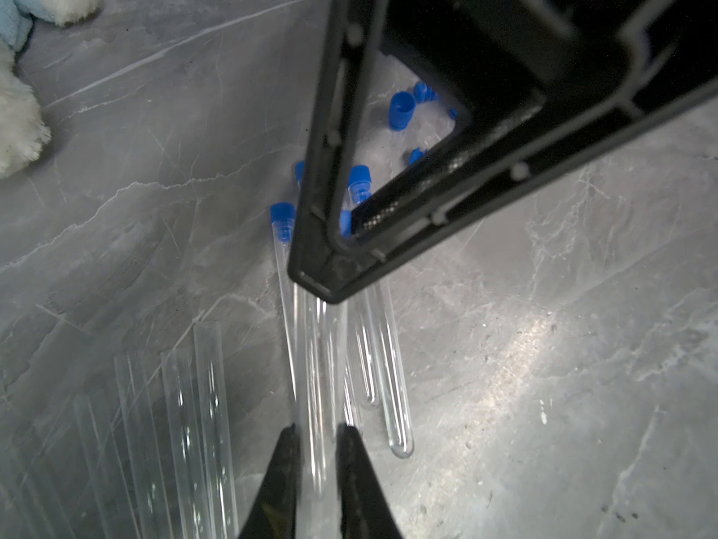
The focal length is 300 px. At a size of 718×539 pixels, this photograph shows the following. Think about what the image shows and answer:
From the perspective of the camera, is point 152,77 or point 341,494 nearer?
point 341,494

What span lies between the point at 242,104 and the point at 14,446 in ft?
0.839

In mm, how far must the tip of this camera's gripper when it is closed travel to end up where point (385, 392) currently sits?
89

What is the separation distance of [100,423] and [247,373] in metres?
0.097

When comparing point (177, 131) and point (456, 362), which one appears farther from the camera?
point (177, 131)

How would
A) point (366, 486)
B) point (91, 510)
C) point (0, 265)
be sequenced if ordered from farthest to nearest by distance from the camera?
point (0, 265) > point (91, 510) > point (366, 486)

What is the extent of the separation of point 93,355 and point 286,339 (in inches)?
4.97

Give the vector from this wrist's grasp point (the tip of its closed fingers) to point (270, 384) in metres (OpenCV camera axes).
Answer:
(-0.045, 0.014, 0.083)

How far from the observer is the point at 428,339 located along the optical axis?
184mm

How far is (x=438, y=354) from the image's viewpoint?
0.601ft

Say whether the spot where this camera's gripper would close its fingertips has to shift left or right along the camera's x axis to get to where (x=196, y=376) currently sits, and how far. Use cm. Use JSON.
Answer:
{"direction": "left", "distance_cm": 9.2}

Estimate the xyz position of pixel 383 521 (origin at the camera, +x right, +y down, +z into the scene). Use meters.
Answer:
(0.005, 0.049, 0.063)

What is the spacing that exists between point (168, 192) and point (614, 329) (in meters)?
0.290

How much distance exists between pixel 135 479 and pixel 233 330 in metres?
0.098

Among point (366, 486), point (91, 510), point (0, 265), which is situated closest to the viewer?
point (366, 486)

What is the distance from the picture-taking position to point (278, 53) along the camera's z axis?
0.718ft

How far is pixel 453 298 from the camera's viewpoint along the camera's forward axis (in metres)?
0.189

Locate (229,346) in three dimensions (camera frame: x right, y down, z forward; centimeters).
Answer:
(-8.1, 4.5, 18.1)

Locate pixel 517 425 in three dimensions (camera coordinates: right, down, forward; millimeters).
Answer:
(87, 82, 177)

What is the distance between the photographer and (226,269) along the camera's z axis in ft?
0.622

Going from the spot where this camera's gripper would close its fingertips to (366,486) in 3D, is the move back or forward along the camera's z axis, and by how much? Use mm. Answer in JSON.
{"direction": "back", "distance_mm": 25}

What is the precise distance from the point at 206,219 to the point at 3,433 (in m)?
0.179

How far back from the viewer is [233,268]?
19.0 cm

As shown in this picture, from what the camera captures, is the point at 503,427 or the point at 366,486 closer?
the point at 366,486

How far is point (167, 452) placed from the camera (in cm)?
16.9

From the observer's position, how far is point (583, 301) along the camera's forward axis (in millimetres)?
190

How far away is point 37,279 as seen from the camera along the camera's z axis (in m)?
0.186
